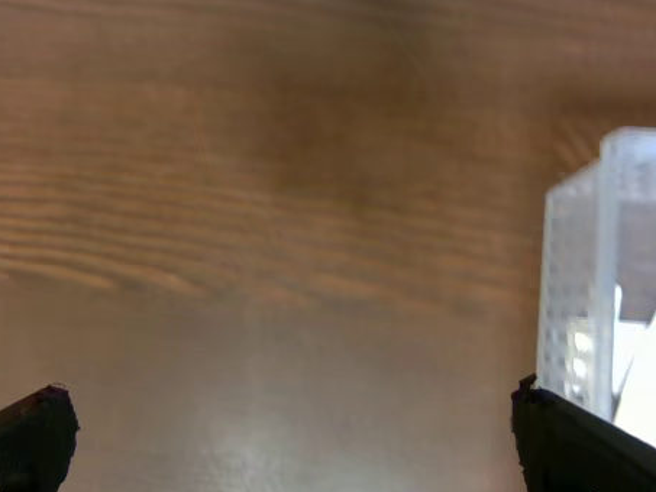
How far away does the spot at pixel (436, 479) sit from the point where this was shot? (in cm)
About 30.1 cm.
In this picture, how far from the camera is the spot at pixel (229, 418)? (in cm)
Approximately 30.0 cm.
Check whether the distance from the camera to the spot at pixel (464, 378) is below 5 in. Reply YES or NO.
NO
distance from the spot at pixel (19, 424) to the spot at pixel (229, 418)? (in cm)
Around 24.2 cm.
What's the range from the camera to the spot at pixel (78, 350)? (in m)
The spot at pixel (78, 350) sits about 0.302 m away.
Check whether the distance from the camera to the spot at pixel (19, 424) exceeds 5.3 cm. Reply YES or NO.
YES
